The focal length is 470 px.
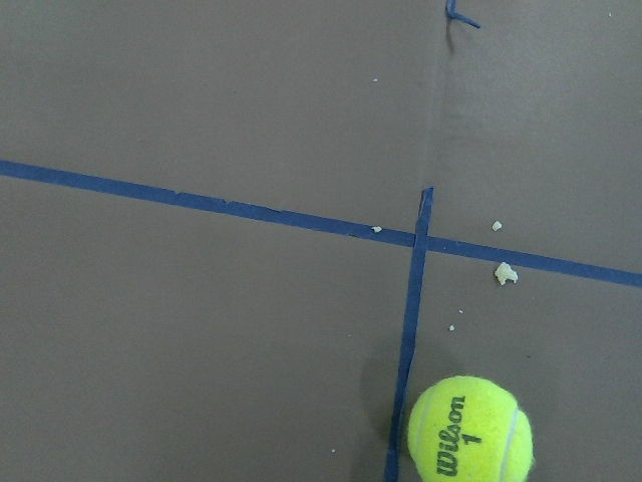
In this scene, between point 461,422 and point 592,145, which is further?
point 592,145

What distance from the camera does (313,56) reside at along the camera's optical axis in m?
0.335

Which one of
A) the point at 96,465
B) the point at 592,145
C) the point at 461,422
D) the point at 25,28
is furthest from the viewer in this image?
the point at 592,145

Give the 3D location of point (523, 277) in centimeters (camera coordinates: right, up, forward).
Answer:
(14.3, -2.4, 33.0)

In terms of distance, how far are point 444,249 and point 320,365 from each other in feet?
0.383

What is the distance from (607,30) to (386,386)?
33.0cm

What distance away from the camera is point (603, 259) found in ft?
1.115

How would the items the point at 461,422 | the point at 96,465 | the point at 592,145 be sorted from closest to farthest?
the point at 461,422, the point at 96,465, the point at 592,145

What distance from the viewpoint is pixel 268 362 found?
29.9 centimetres

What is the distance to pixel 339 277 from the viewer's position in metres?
0.314

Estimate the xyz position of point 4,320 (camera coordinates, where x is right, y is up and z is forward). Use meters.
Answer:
(-0.193, -0.047, 0.282)

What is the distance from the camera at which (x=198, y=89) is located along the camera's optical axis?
1.052 ft

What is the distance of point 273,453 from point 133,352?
0.107m

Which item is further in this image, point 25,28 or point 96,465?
point 25,28

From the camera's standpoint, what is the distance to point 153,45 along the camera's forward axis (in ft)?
1.055

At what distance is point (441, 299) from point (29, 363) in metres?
0.264

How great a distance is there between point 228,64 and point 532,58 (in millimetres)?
230

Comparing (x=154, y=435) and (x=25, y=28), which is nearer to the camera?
(x=154, y=435)

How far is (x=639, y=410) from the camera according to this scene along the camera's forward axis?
0.323 metres

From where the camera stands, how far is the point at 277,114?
0.325 metres

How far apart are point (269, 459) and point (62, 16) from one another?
0.324 m

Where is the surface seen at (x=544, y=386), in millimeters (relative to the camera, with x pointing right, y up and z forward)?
(152, -97, 319)

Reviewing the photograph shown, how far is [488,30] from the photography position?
1.172ft
